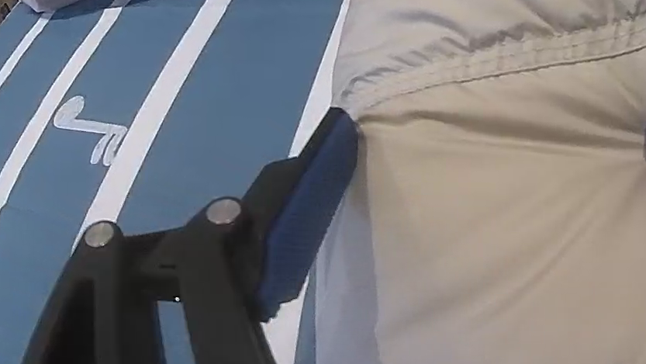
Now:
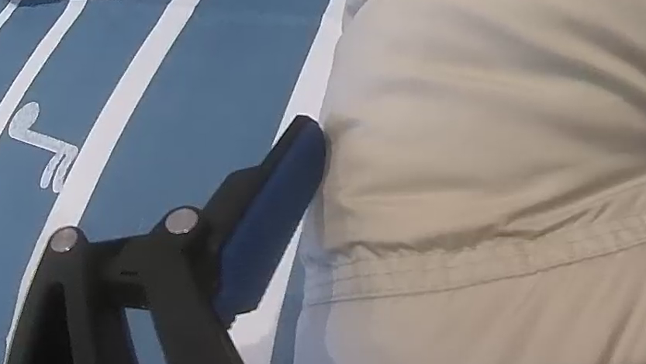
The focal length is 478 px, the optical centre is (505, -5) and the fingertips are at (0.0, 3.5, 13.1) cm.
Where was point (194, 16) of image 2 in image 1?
[226, 15]
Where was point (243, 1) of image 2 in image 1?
[269, 1]
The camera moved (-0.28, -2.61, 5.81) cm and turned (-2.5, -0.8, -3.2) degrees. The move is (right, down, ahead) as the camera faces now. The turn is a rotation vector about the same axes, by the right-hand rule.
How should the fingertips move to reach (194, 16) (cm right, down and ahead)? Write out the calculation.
Same point in image 1: (226, 15)
Lens distortion: too large to triangulate
Estimated depth ≈ 27.3 cm
Right of the camera ≈ -21.1 cm
Down from the camera ≈ 1.5 cm
From the fingertips = (right, down, depth) - fingertips = (-21.1, 1.5, 27.3) - (0.0, 3.5, 13.1) = (-21.1, -2.0, 14.2) cm
Would closing now pinch that exact spot? no
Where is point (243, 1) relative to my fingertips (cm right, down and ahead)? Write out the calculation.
Same point in image 1: (269, 1)
Lens distortion: too large to triangulate
Estimated depth ≈ 28.5 cm
Right of the camera ≈ -17.5 cm
Down from the camera ≈ 0.4 cm
From the fingertips = (right, down, depth) - fingertips = (-17.5, 0.4, 28.5) - (0.0, 3.5, 13.1) = (-17.5, -3.1, 15.4) cm
Would closing now pinch that exact spot? no
